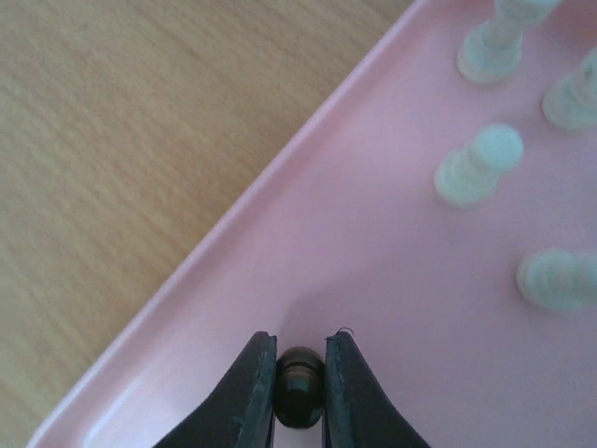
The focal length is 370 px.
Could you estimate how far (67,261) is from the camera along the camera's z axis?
0.381 ft

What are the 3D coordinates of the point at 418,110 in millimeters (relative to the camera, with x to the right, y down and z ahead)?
(37, -35, 112)

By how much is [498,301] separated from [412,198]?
0.037 m

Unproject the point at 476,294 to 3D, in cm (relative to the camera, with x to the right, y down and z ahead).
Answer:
(4.9, 2.0, 10.1)

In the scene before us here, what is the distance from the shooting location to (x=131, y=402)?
104 mm

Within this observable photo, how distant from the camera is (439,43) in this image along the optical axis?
0.115 metres

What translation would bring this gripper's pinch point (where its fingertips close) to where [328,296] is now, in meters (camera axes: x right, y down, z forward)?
(0.007, -0.013, 0.009)

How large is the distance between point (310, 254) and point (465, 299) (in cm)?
4.5

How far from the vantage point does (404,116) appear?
0.367ft

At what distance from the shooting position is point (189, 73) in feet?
0.408

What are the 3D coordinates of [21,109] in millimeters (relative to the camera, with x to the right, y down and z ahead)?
(-98, -40, 128)

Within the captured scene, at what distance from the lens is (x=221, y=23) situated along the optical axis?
0.416 feet

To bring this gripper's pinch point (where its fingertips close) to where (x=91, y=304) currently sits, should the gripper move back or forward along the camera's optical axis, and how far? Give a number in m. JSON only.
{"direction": "forward", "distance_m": 0.018}

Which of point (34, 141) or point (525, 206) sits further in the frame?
point (34, 141)

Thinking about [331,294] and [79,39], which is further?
[79,39]

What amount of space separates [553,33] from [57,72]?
0.166 m

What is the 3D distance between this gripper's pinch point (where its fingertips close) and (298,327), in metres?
0.009

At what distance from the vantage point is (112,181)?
12.0 cm

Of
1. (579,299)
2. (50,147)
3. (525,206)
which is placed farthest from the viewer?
(50,147)

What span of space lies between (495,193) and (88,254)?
0.126 m

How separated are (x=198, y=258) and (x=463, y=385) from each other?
7.9cm

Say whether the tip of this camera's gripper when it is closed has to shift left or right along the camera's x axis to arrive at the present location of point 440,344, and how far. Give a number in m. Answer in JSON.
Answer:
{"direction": "right", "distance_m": 0.038}

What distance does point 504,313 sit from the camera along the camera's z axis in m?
0.099

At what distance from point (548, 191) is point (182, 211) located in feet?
0.359

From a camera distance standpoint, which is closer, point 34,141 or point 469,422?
point 469,422

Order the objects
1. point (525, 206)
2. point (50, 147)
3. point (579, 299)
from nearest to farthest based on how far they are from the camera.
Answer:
point (579, 299)
point (525, 206)
point (50, 147)

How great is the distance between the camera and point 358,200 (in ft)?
0.356
